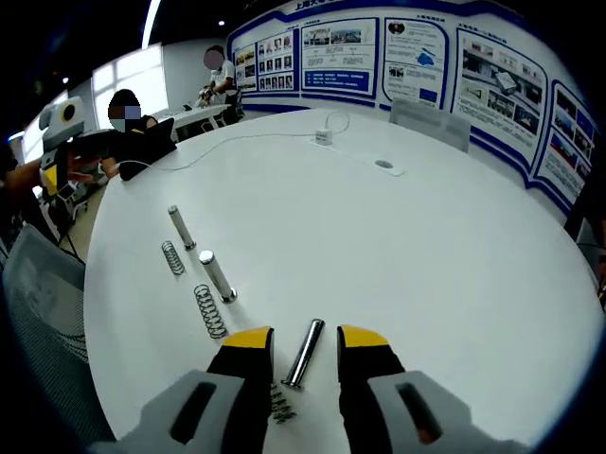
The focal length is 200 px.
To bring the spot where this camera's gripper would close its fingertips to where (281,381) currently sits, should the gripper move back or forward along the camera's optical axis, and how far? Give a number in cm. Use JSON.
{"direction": "back", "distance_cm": 1.8}

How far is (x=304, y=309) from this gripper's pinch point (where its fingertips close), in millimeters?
37

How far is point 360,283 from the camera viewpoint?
181 mm

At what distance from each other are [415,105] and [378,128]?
1.021 feet

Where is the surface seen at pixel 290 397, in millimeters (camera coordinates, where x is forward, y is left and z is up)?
(106, 12, -116)

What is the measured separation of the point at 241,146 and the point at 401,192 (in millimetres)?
417

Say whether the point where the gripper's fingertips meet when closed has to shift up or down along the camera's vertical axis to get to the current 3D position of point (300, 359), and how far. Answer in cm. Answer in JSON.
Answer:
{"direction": "down", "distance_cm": 2.8}

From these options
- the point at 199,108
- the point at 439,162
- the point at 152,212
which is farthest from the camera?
the point at 199,108

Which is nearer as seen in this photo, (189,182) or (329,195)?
(329,195)

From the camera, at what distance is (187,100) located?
9.986 ft

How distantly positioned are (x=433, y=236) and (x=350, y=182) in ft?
0.532

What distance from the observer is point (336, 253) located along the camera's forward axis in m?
0.208

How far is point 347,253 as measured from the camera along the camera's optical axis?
0.209 metres

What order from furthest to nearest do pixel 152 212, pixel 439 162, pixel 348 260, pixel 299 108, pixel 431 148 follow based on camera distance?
pixel 299 108 → pixel 431 148 → pixel 439 162 → pixel 152 212 → pixel 348 260

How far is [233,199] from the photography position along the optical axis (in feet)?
0.940

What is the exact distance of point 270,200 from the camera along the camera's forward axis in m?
0.283

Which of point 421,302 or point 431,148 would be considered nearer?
point 421,302

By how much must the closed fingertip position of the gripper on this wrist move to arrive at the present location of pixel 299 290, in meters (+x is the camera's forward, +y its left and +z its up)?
(0.050, 0.010, 0.010)

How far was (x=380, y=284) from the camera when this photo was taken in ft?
0.586

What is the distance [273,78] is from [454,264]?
3.641 metres

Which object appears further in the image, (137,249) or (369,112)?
(369,112)

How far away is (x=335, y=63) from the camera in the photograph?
68.94 inches

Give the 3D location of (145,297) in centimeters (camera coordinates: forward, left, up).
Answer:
(15.7, 17.6, -6.9)

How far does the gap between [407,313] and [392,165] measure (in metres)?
0.342

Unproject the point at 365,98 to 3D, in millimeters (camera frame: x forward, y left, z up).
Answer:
(1825, -667, 1546)

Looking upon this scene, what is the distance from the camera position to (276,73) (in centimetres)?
244.2

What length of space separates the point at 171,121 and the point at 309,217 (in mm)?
607
